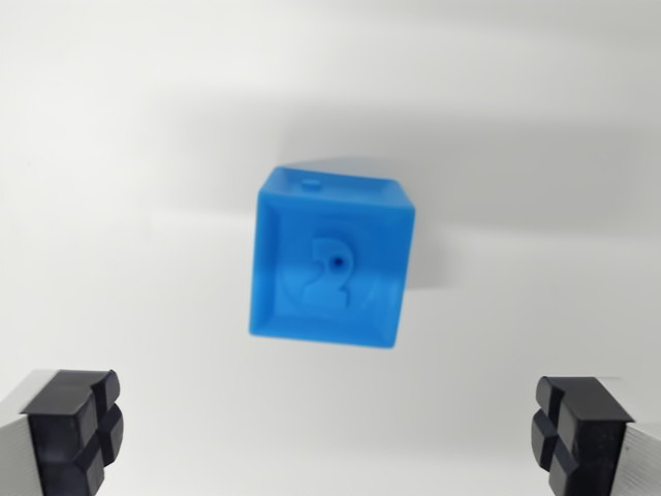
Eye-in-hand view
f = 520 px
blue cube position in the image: <328, 264>
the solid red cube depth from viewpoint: no solid red cube in this image
